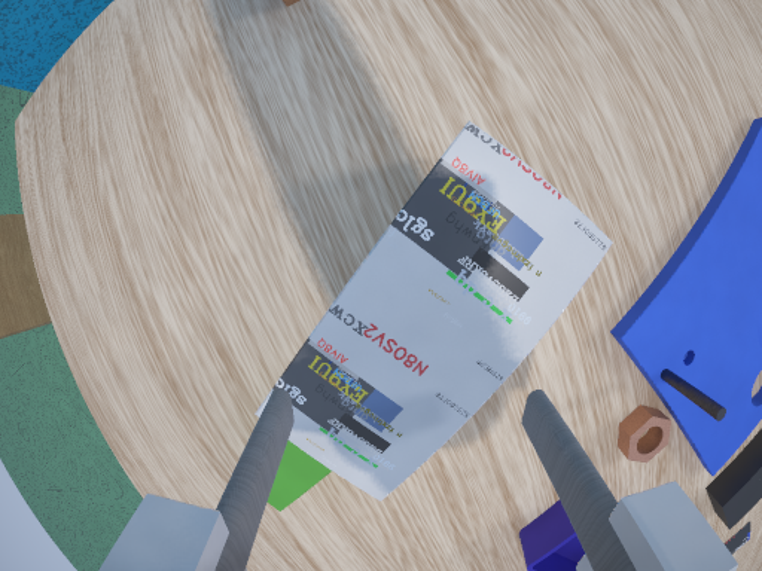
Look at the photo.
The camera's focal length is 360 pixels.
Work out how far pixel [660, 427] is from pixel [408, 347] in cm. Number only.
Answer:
18.0
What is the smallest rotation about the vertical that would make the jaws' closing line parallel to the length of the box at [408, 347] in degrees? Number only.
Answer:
55
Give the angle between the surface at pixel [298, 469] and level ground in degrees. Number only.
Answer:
0
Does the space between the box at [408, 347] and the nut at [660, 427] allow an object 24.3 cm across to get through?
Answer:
nope
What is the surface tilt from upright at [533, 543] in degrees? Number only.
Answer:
0
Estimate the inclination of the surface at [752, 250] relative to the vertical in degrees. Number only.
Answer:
90
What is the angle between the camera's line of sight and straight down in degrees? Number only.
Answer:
12
